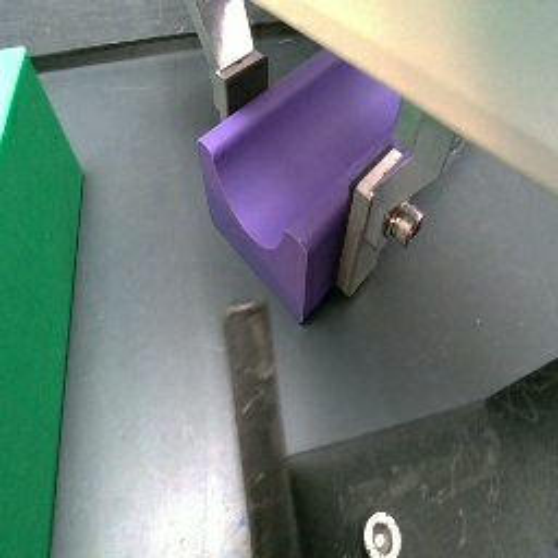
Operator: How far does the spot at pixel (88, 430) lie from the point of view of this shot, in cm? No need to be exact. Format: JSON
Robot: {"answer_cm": 12}
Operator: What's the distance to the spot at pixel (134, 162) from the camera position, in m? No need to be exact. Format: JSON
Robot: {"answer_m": 0.18}
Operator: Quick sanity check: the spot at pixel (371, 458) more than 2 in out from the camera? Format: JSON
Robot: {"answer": true}
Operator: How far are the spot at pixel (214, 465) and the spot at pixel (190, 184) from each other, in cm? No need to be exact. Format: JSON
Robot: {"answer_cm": 10}
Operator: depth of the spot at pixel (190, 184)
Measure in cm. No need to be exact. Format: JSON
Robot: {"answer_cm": 17}
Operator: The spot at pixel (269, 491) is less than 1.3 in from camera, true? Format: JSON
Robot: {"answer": false}
